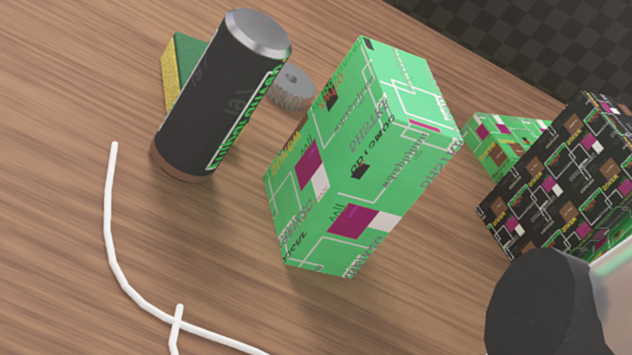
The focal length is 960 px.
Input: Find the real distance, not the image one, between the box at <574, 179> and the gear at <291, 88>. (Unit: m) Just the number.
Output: 0.263
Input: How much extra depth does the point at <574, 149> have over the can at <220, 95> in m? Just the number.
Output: 0.173
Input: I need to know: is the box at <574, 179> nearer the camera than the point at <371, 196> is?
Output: Nope.
